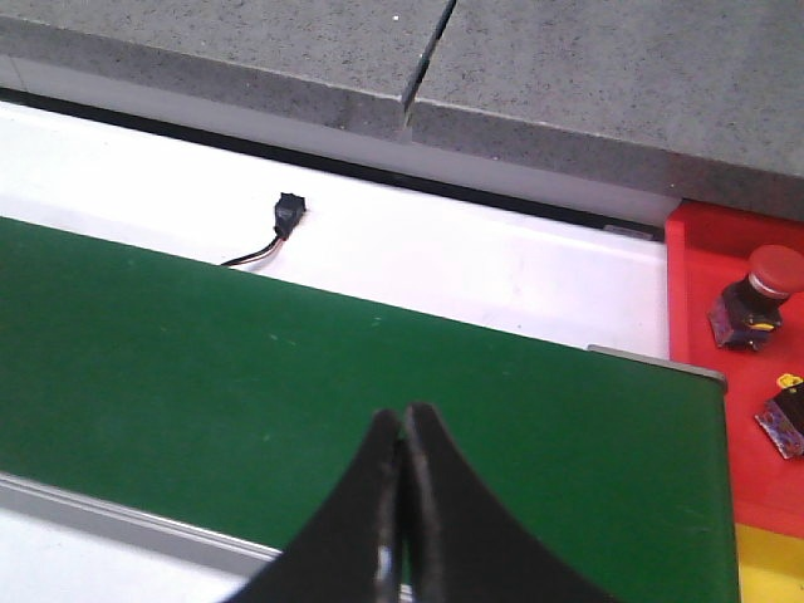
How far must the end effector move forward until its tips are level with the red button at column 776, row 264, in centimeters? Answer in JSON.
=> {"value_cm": 27.6}
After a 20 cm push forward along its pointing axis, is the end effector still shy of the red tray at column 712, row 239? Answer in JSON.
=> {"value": true}
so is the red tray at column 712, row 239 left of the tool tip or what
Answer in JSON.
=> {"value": false}
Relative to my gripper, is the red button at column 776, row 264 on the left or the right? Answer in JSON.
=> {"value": "right"}
